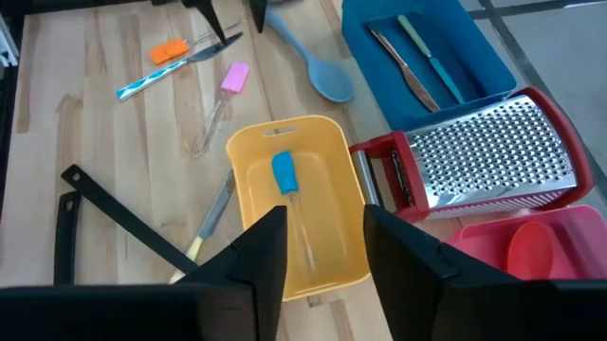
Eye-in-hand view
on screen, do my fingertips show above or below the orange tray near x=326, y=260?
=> above
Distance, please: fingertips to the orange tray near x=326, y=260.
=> 302 millimeters
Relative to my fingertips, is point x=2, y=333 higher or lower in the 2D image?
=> lower
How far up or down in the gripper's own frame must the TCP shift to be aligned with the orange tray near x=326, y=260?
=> down: 193 millimeters
